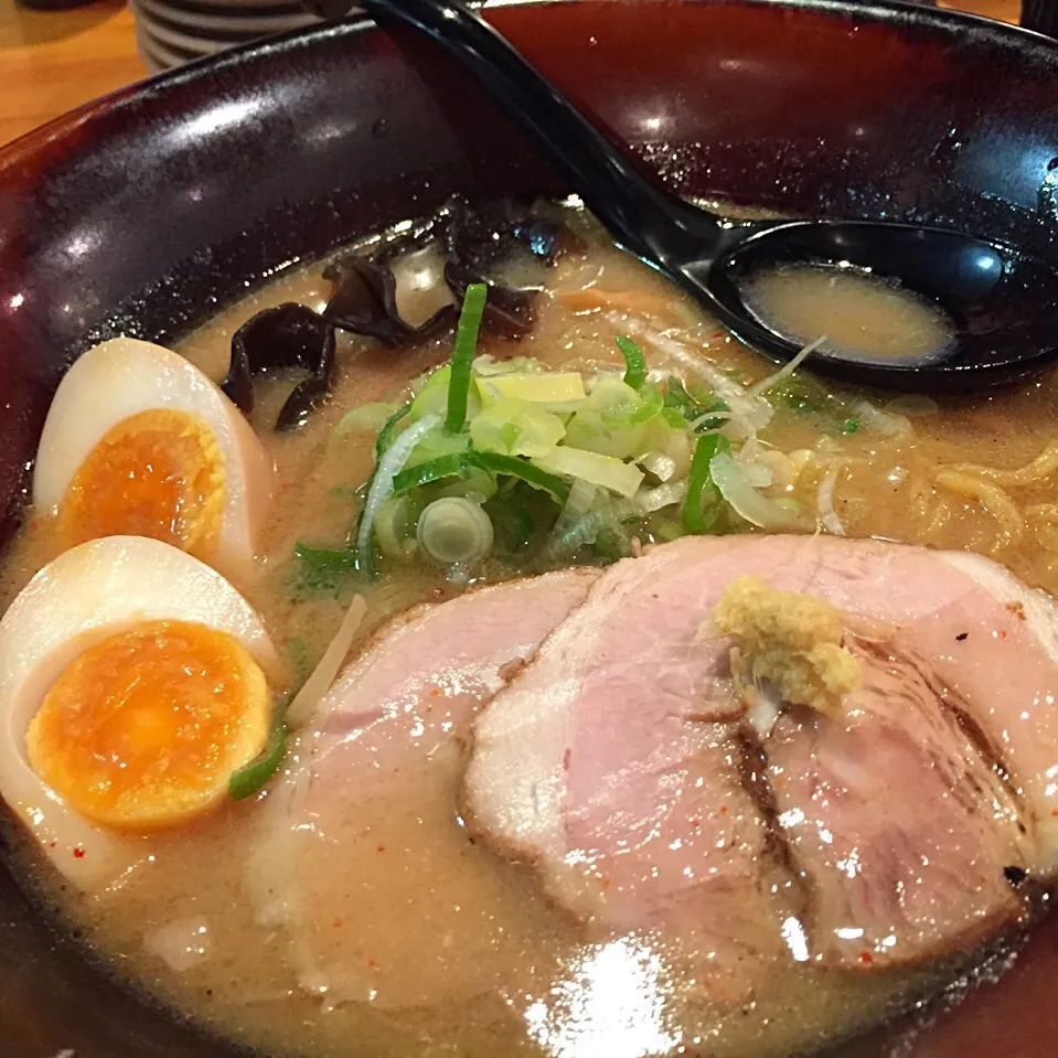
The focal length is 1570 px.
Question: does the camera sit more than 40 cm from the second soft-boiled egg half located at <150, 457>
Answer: No

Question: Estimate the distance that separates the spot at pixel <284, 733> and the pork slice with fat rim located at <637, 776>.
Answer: 5.7 cm

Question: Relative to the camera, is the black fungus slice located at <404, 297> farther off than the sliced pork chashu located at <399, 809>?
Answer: Yes

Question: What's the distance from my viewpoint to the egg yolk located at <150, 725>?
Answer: 23.6 cm

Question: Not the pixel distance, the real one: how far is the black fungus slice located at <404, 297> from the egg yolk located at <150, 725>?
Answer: 12.5 cm

